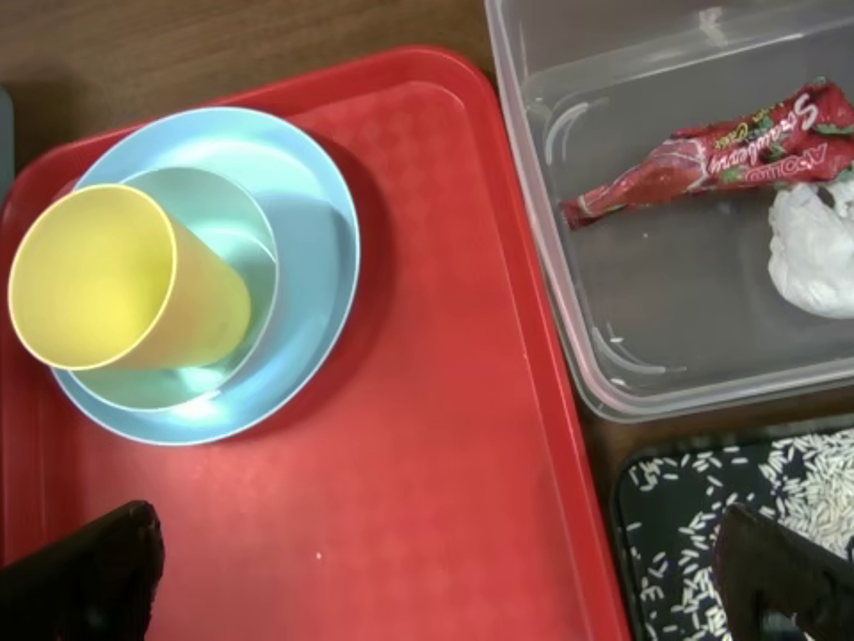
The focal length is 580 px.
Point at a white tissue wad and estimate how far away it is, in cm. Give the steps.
Pixel: (835, 250)
Edge pixels: (835, 182), (835, 317)
Size in pixels = 317 − 182 = 135 px
Actual size ≈ 5.8 cm
Depth = focal length × actual size ÷ size in pixels = 580 × 5.8 ÷ 135 = 24.9 cm
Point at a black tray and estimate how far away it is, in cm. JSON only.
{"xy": [659, 533], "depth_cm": 25.2}
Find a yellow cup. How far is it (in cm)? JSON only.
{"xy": [114, 276], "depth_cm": 25.3}
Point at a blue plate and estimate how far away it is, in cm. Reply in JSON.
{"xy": [330, 232], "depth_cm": 30.7}
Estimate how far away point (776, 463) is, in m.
0.249
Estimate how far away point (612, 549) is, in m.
0.255
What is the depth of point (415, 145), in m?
0.313
